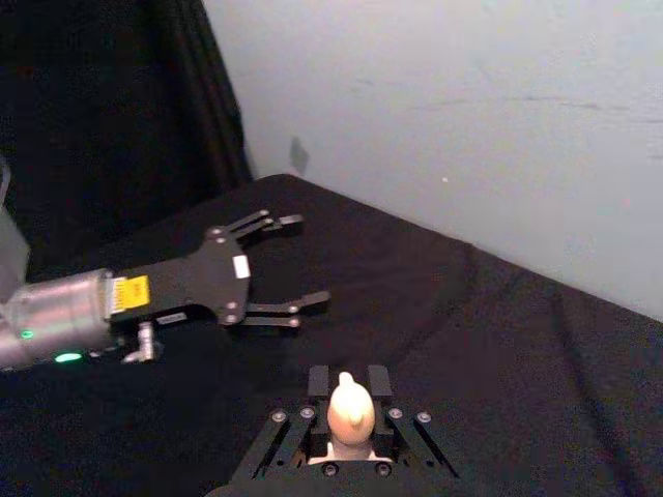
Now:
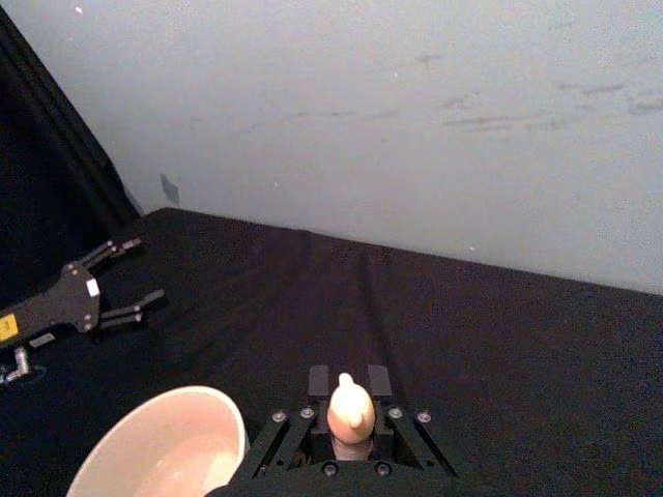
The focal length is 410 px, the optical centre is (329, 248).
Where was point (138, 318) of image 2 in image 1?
[294, 323]
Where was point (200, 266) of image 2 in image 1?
[328, 253]
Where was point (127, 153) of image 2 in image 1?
[262, 107]
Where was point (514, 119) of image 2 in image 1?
out of view
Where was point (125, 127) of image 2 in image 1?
[270, 78]
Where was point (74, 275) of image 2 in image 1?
[219, 245]
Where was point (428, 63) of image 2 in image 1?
out of view
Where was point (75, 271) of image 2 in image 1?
[220, 239]
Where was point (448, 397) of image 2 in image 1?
out of view
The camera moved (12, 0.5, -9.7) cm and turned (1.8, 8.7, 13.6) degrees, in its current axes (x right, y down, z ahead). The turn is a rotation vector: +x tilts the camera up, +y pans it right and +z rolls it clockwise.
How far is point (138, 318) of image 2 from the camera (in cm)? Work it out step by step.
In image 1: (294, 323)
Lens distortion: small
With the camera's turn undone = (294, 323) rotated by (-1.8, -8.7, -13.6) degrees = (251, 352)
Disparity in x = 251 - 138 = 113 px
Pixels from centre = 251 - 329 = -78 px
Depth = (focal length × move right - pixels from centre × move ahead) / disparity = (410 × 12 - (-78) × (-9.7)) / 113 = (4920 - 756.6) / 113 = 4163.4 / 113 = 36.8 cm
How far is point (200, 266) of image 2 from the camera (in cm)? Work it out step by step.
In image 1: (328, 253)
Lens distortion: small
With the camera's turn undone = (328, 253) rotated by (-1.8, -8.7, -13.6) degrees = (269, 273)
Disparity in x = 269 - 200 = 69 px
Pixels from centre = 269 - 329 = -60 px
Depth = (focal length × move right - pixels from centre × move ahead) / disparity = (410 × 12 - (-60) × (-9.7)) / 69 = (4920 - 582) / 69 = 4338 / 69 = 62.9 cm
